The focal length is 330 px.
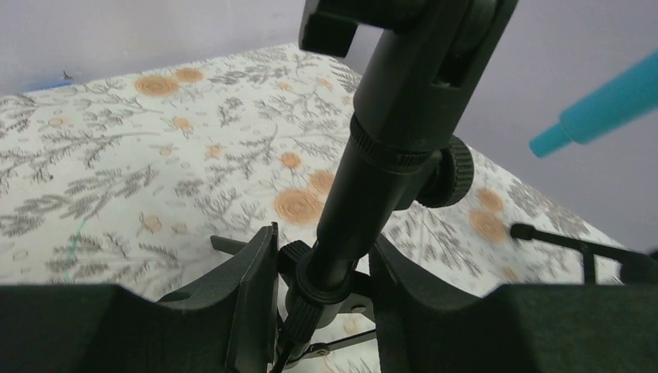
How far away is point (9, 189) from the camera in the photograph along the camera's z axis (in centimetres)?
21.9

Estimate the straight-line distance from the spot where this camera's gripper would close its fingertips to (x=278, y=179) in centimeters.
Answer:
14.8

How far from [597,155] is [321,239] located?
42.9 cm

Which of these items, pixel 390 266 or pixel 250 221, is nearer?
pixel 390 266

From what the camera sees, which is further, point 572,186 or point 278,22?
point 278,22

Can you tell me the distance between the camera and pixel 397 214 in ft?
0.968

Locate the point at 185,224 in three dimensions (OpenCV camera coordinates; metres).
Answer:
(-0.102, 0.024, 0.235)

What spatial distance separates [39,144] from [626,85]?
41.6cm

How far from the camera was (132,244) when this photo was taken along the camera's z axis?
0.215 meters

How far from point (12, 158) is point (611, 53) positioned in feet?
1.789

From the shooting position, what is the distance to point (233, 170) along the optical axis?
283mm

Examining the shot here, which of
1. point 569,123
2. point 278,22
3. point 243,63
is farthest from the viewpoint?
point 278,22

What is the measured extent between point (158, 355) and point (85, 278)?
196 mm

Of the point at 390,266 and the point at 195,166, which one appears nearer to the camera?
the point at 390,266

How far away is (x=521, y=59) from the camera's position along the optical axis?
0.396 m

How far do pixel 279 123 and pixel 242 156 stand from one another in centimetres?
6.6

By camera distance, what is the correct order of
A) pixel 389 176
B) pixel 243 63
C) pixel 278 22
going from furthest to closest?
pixel 278 22 > pixel 243 63 > pixel 389 176

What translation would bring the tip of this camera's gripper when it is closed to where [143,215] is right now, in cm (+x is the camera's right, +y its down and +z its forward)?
(-12.9, -0.1, 8.2)

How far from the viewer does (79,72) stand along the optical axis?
0.315m

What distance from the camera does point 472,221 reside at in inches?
12.42

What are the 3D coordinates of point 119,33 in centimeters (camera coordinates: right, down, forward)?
(-20.5, -15.3, 32.1)

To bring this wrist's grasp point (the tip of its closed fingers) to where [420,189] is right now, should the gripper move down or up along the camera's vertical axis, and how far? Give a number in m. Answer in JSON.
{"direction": "up", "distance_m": 0.019}

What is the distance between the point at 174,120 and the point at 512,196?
35.3cm

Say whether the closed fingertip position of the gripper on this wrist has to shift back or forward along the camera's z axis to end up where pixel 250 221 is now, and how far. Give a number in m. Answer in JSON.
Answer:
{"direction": "forward", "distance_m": 0.102}

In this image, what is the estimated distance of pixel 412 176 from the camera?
8.0cm

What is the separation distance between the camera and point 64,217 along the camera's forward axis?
0.708 feet

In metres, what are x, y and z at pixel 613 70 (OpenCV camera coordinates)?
(0.299, -0.127, 0.349)
